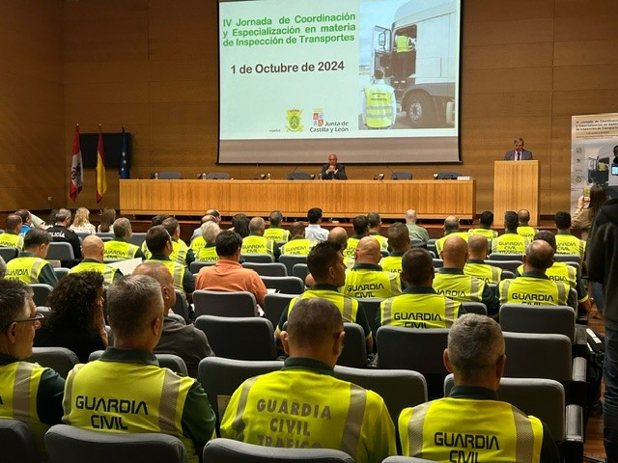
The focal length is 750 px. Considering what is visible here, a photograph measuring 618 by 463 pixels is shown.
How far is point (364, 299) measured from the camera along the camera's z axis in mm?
4906

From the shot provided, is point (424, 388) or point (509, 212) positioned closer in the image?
point (424, 388)

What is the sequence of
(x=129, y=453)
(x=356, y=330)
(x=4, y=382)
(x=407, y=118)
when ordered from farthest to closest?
(x=407, y=118) → (x=356, y=330) → (x=4, y=382) → (x=129, y=453)

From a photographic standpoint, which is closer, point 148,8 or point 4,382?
point 4,382

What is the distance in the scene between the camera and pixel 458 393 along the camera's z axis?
223 centimetres

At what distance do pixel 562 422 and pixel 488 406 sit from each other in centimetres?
91

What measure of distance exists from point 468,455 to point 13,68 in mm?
15757

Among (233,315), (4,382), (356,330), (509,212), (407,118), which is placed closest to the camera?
(4,382)

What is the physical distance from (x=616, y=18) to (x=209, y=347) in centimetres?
1275

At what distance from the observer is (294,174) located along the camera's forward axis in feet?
47.0

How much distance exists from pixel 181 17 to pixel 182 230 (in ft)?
17.0

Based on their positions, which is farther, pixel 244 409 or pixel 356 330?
pixel 356 330

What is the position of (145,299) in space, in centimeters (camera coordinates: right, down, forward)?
(-57, 24, 262)

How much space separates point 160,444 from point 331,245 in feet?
7.68

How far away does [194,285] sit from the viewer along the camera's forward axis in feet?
19.4

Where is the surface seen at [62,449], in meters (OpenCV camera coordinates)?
(-0.73, 0.65, 2.23)

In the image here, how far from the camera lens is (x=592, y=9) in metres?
14.0

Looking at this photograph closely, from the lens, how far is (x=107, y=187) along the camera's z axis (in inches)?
677

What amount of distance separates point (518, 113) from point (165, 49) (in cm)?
777

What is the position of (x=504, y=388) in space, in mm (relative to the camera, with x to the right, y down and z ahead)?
(720, 578, 2770)

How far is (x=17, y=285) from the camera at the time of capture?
2822 millimetres

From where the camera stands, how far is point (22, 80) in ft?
52.9

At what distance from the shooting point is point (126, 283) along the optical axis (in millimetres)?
2682
